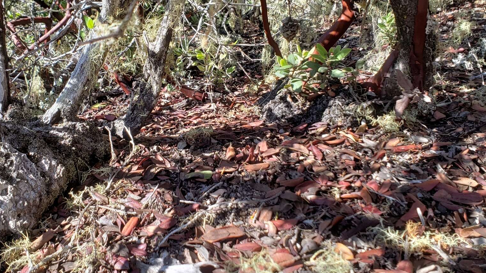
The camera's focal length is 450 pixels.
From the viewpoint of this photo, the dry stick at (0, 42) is 0.920 meters away.
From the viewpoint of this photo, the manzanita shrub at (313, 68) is 0.918 meters away.
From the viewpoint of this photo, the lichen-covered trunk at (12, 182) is 0.769 meters away.
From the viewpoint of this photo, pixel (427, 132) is 0.868 meters away.
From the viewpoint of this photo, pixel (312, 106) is 0.972 meters away.
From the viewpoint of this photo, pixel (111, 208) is 0.786 meters away.
